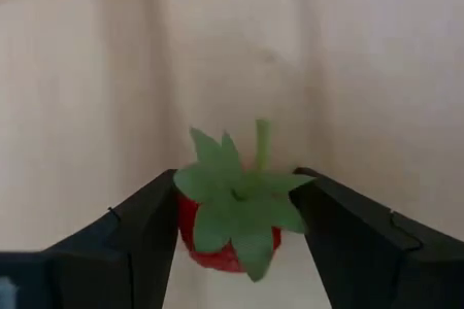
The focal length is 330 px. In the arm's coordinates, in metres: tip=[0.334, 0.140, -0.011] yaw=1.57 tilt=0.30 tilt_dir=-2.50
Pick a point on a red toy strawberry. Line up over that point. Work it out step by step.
Red toy strawberry: at (238, 210)
Spot straight below the gripper: (238, 181)
Gap right in the picture ≈ 0.002 m
Gap up in the picture ≈ -0.006 m
Picture right, in the arm's axes = (cos(yaw), sin(yaw)) = (cos(1.57), sin(1.57)) = (0.001, 1.000)
Picture up, in the arm's axes = (-sin(yaw), cos(yaw)) = (-1.000, 0.001)
Move = gap right × picture right + gap up × picture up = 0.002 × (0.001, 1.000) + (-0.006) × (-1.000, 0.001) = (0.006, 0.002) m
Target = tip + move = (0.334, 0.140) + (0.006, 0.002) = (0.340, 0.142) m
Length of the move = √(0.006² + 0.002²) = 0.006 m
Lined up to begin with (within 0.02 m)? 0.006 < 0.02, so yes
